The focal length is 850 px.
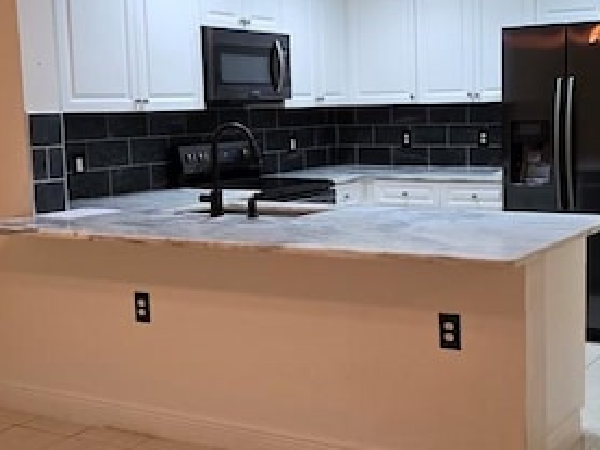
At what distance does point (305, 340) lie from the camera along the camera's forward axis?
3.19 m

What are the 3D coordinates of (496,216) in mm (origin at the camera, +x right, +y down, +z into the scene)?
(783, -34, 3296)

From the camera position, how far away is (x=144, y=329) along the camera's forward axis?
143 inches

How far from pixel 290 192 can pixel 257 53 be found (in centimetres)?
98

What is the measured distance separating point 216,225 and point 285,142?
2825 millimetres

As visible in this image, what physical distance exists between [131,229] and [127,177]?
5.79ft

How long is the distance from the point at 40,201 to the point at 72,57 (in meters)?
0.76

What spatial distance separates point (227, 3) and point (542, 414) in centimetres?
326

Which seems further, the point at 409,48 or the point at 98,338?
the point at 409,48

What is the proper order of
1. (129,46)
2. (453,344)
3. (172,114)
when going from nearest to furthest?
(453,344) → (129,46) → (172,114)

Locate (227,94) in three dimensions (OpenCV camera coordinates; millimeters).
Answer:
(-417, -770, 5052)

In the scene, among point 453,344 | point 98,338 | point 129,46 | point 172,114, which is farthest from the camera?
point 172,114

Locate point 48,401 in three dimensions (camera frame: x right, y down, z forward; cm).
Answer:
(-112, 79, 399)

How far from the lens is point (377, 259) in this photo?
2.94 m

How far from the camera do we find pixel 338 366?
312cm

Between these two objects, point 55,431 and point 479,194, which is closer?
point 55,431

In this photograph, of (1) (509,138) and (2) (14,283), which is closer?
(2) (14,283)

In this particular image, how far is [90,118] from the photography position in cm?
491

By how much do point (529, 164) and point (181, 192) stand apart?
2056 millimetres

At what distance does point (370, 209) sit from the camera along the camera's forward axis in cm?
363

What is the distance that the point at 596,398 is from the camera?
3.74 meters

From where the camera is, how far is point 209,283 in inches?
134

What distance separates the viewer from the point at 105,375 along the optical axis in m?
3.80
